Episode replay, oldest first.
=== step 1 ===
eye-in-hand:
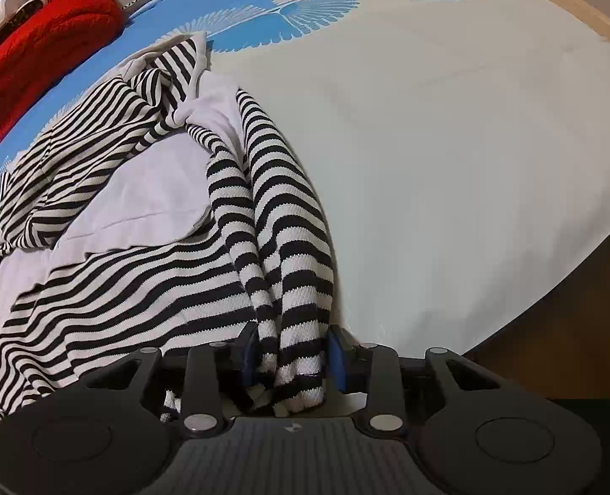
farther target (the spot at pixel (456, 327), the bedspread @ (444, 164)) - the bedspread @ (444, 164)
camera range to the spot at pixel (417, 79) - 261 mm
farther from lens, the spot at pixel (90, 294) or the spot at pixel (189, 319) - the spot at pixel (90, 294)
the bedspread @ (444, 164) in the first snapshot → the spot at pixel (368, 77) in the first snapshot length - 129 mm
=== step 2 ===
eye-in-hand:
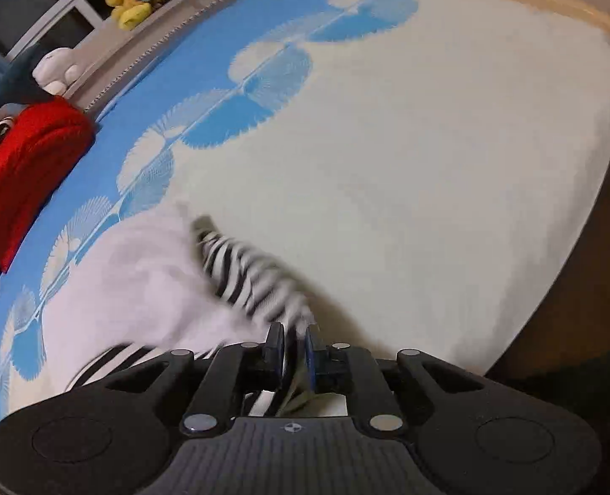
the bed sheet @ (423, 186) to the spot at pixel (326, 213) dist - 95 mm
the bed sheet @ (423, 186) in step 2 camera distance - 266 mm
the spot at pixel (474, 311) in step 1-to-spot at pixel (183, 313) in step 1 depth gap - 27 mm
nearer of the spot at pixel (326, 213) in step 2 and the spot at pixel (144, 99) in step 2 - the spot at pixel (326, 213) in step 2
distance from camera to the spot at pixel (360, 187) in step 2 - 292 mm
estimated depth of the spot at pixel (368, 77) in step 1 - 275 mm
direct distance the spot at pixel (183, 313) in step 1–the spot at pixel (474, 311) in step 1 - 182 mm
